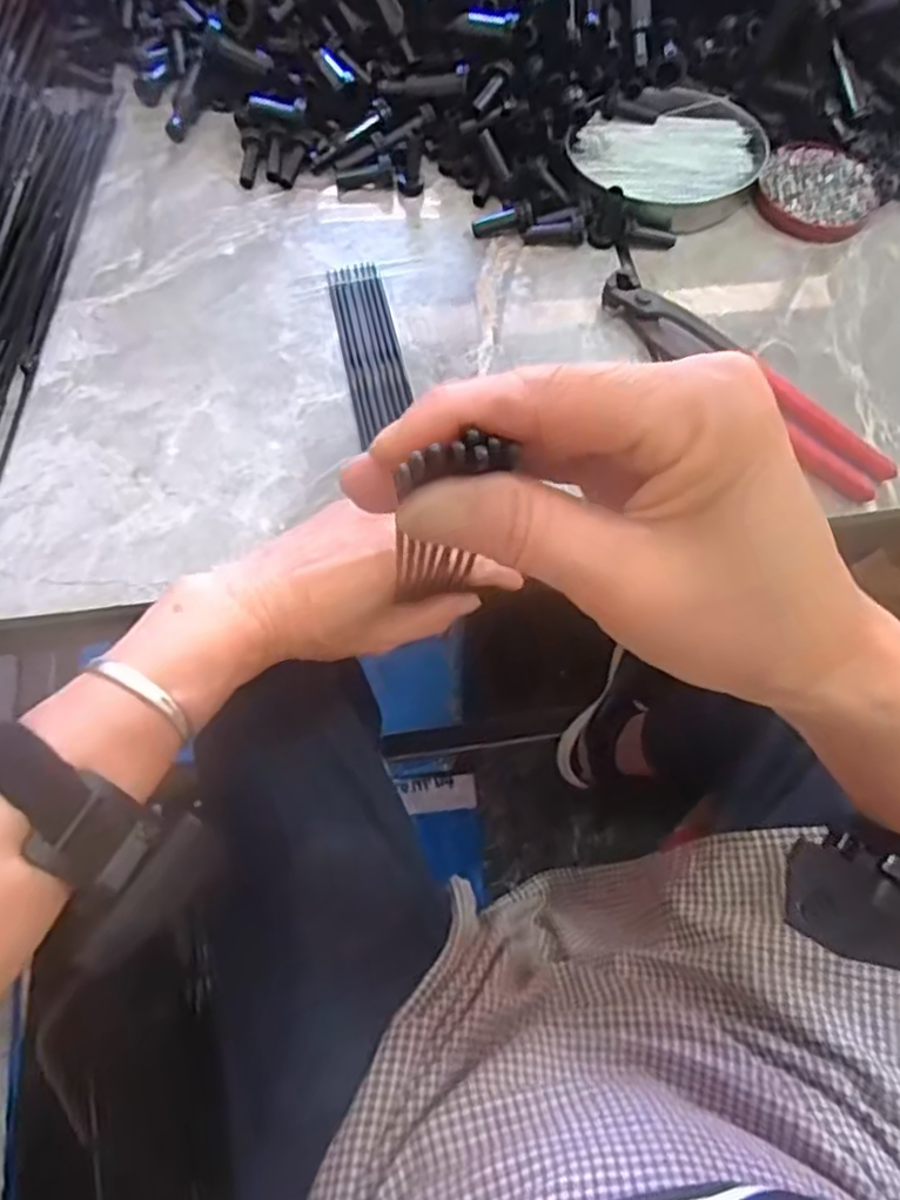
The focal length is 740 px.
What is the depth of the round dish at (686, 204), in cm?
50.5
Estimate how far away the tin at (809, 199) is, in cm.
51.0
